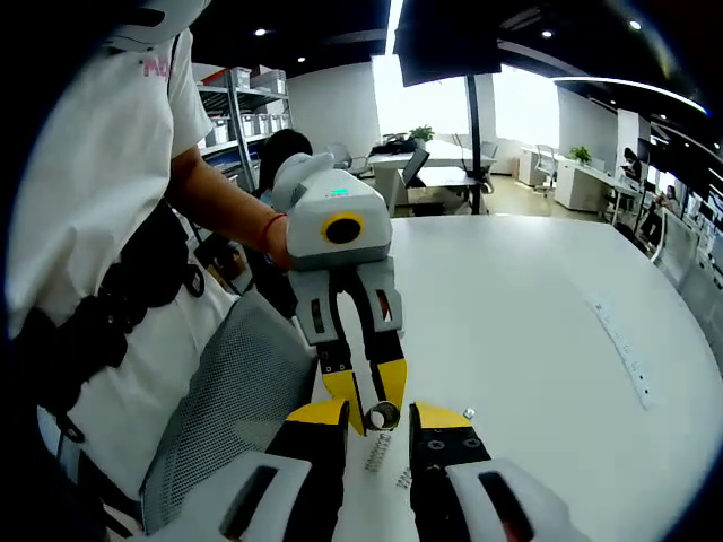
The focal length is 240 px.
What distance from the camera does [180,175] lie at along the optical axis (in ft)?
0.71

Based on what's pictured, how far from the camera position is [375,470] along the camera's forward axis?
22.7cm

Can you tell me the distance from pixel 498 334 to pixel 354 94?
4.39 metres

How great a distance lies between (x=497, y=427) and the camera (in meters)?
0.24

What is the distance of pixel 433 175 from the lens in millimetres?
877

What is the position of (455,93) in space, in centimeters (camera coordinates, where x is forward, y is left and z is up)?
(283.8, -141.9, 328.5)

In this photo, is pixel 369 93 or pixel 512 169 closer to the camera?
pixel 369 93

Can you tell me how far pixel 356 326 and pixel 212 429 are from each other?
285 mm

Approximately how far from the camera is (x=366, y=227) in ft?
0.50

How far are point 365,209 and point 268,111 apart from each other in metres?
3.48

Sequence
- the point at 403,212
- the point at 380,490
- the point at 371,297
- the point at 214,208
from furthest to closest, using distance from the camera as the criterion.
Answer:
1. the point at 403,212
2. the point at 214,208
3. the point at 380,490
4. the point at 371,297

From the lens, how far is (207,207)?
23.8 centimetres

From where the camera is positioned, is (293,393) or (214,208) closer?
(214,208)

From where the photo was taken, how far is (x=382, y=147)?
235.0cm

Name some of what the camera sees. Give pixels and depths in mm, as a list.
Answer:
- spring [377, 454]: 240 mm

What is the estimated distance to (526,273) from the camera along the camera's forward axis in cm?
47.2

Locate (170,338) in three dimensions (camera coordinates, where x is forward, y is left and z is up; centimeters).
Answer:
(14.8, 17.1, -4.2)

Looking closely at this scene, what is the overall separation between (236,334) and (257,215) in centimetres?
15.6
